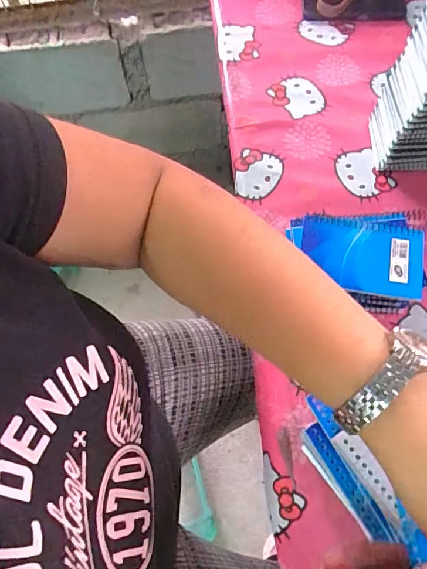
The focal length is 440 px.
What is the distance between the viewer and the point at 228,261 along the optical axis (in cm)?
26.8

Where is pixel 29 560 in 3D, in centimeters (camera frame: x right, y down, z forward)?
(-8.5, 12.7, 20.6)

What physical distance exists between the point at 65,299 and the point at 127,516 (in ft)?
0.45

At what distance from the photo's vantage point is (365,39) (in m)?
0.71

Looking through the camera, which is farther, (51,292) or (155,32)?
(155,32)

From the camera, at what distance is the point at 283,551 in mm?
462

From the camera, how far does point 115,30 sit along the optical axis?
3.242 ft

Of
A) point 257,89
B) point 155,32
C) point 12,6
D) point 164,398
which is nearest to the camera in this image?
point 164,398

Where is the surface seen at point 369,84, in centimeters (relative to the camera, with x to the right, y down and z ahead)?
(24.0, -30.7, 68.0)

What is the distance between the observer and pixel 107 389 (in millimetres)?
271

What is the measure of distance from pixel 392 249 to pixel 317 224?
8.5cm

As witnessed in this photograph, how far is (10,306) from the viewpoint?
0.740ft

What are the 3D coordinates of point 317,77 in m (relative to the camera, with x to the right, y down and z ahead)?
(0.159, -0.317, 0.679)

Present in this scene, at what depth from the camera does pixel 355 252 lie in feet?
1.61

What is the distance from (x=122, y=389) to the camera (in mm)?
281

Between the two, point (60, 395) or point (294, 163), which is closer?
point (60, 395)

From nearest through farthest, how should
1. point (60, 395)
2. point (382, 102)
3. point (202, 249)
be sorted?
point (60, 395) → point (202, 249) → point (382, 102)

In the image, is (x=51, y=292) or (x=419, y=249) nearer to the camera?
(x=51, y=292)

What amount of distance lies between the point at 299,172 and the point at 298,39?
0.25 meters

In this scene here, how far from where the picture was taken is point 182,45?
104.5 centimetres

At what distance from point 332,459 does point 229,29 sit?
652 millimetres

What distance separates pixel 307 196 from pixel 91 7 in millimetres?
709

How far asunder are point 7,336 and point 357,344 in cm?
17.9
